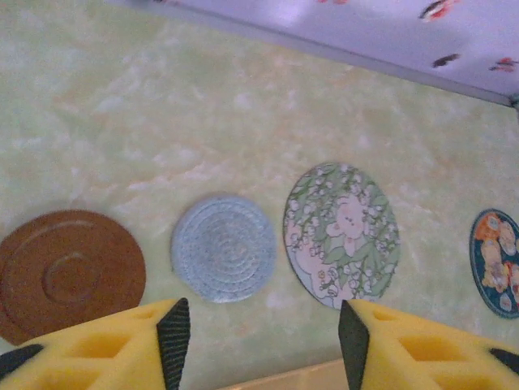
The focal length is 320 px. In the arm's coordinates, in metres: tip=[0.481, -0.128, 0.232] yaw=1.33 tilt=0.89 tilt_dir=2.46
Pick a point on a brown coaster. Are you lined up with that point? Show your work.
Brown coaster: pixel (73, 270)
Spot straight below the gripper: (151, 284)
Gap right in the picture ≈ -0.062 m
Gap up in the picture ≈ 0.010 m
Picture right, in the arm's axes = (cos(yaw), sin(yaw)) = (cos(1.33), sin(1.33)) = (0.238, 0.971)
Picture up, in the arm's axes = (-sin(yaw), cos(yaw)) = (-0.971, 0.238)
Move = gap right · picture right + gap up · picture up = -0.062 · (0.238, 0.971) + 0.010 · (-0.971, 0.238) = (-0.024, -0.058) m
Target = tip + move = (0.481, -0.128) + (-0.024, -0.058) = (0.457, -0.186) m
Distance to move = √((-0.024)² + (-0.058)²) = 0.063 m
Lined up (within 0.02 m)? 0.063 ≥ 0.02, so no
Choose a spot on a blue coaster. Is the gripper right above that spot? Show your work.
Blue coaster: pixel (224, 239)
Spot straight below the gripper: (151, 284)
Gap right in the picture ≈ 0.064 m
Gap up in the picture ≈ 0.045 m
Picture right, in the arm's axes = (cos(yaw), sin(yaw)) = (cos(1.33), sin(1.33)) = (0.238, 0.971)
Picture up, in the arm's axes = (-sin(yaw), cos(yaw)) = (-0.971, 0.238)
Move = gap right · picture right + gap up · picture up = 0.064 · (0.238, 0.971) + 0.045 · (-0.971, 0.238) = (-0.028, 0.073) m
Target = tip + move = (0.481, -0.128) + (-0.028, 0.073) = (0.453, -0.055) m
Distance to move = √((-0.028)² + 0.073²) = 0.078 m
Lined up (within 0.02 m)? 0.078 ≥ 0.02, so no
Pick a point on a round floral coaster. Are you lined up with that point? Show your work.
Round floral coaster: pixel (339, 225)
Spot straight below the gripper: (151, 284)
Gap right in the picture ≈ 0.214 m
Gap up in the picture ≈ 0.072 m
Picture right, in the arm's axes = (cos(yaw), sin(yaw)) = (cos(1.33), sin(1.33)) = (0.238, 0.971)
Picture up, in the arm's axes = (-sin(yaw), cos(yaw)) = (-0.971, 0.238)
Move = gap right · picture right + gap up · picture up = 0.214 · (0.238, 0.971) + 0.072 · (-0.971, 0.238) = (-0.019, 0.225) m
Target = tip + move = (0.481, -0.128) + (-0.019, 0.225) = (0.462, 0.097) m
Distance to move = √((-0.019)² + 0.225²) = 0.226 m
Lined up (within 0.02 m)? 0.226 ≥ 0.02, so no
